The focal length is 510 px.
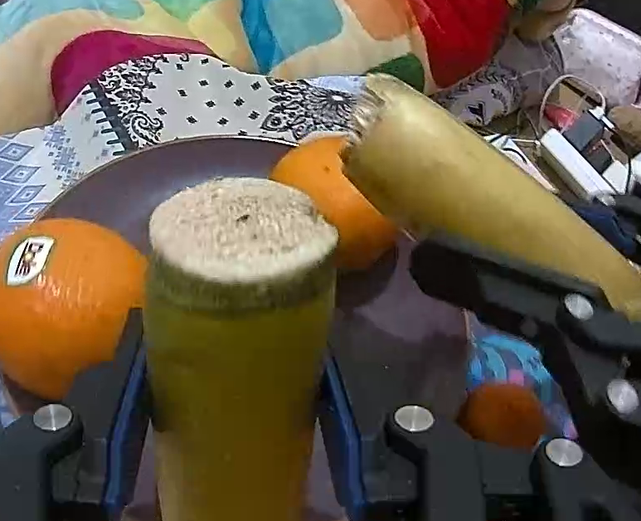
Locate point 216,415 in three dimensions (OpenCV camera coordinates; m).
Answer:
(-0.018, 0.028, 0.087)

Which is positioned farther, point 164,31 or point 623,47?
point 623,47

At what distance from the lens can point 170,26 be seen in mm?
400

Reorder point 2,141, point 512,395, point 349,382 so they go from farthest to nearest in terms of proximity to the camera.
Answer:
point 2,141
point 512,395
point 349,382

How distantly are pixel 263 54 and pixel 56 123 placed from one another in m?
0.22

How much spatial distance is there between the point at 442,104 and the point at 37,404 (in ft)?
1.94

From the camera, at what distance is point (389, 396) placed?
92 millimetres

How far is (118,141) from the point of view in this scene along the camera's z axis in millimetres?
303

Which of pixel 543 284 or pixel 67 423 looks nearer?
pixel 67 423

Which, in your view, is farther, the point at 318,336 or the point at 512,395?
the point at 512,395

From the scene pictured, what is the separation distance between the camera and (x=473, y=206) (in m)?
0.13

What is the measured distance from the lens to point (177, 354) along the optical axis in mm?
82

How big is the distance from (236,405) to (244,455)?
1.4 centimetres

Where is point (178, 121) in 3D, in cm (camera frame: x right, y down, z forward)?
(-9.6, -9.4, 32.9)

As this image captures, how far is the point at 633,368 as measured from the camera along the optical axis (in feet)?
0.32

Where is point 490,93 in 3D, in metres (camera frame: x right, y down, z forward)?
(0.237, -0.216, 0.638)

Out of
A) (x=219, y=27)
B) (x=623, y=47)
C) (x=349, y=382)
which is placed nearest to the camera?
(x=349, y=382)

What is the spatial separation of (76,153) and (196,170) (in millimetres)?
122

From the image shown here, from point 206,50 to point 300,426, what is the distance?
36.9 centimetres

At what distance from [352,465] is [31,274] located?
0.376 feet

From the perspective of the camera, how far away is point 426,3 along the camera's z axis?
54.5 centimetres

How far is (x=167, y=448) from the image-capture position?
9.7 cm

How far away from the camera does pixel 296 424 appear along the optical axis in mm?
96
